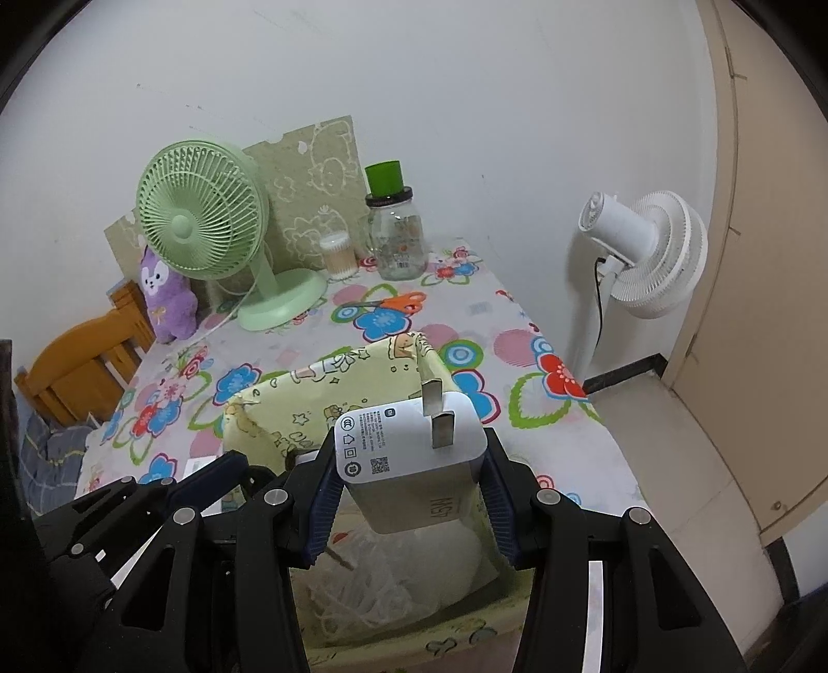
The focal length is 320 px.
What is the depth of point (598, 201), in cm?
47.3
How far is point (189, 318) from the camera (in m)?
0.504
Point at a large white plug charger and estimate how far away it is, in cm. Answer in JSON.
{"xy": [409, 456], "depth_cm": 9.1}
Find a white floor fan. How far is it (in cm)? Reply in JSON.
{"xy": [652, 254], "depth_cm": 46.2}
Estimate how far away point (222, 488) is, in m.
0.125
